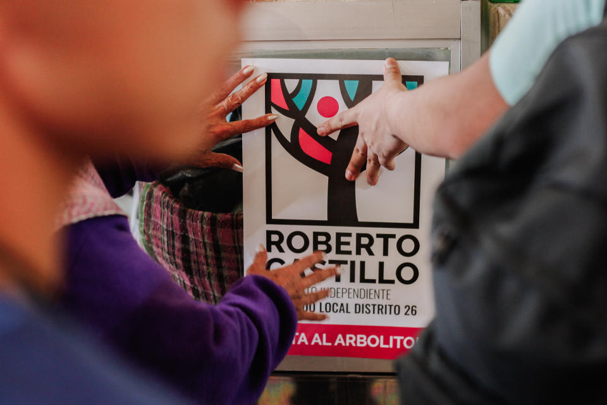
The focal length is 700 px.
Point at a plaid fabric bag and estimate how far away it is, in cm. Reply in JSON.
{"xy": [191, 242], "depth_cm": 115.5}
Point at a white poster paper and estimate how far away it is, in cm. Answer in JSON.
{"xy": [341, 207], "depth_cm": 110.9}
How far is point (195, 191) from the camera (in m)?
1.148
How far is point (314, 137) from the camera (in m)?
1.100
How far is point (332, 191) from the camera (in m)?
1.109
